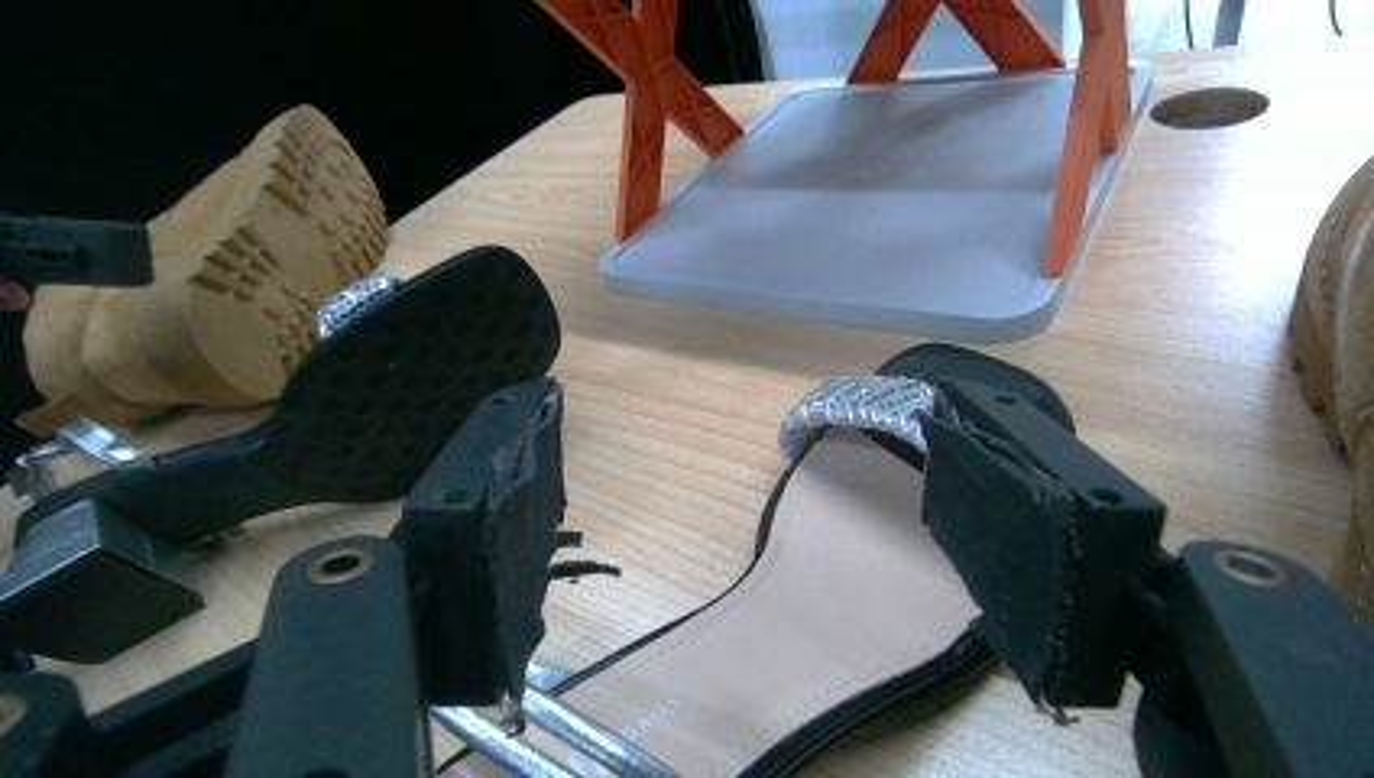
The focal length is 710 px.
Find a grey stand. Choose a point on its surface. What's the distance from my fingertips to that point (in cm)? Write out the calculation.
Where the fingertips would meet: pixel (740, 428), depth ≈ 11.2 cm
Grey stand: pixel (905, 196), depth ≈ 36.9 cm
Forward = object depth - fingertip depth = 36.9 - 11.2 = 25.7 cm
Right of the fingertips ≈ 10.7 cm
Down from the fingertips ≈ -10.7 cm
Total distance = sqrt(forward^2 + right^2 + down^2) = sqrt(25.7^2 + 10.7^2 + (-10.7)^2) = 29.8 cm
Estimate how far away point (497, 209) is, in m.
0.55
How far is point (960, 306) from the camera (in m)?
0.29
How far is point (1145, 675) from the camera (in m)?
0.07
